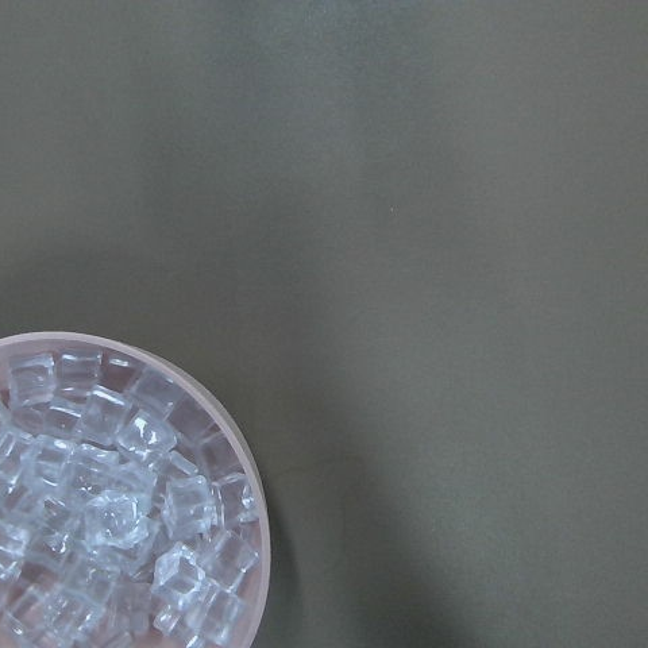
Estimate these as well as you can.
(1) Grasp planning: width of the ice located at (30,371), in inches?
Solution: roughly 1.0 inches
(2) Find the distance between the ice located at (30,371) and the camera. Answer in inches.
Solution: roughly 12.7 inches
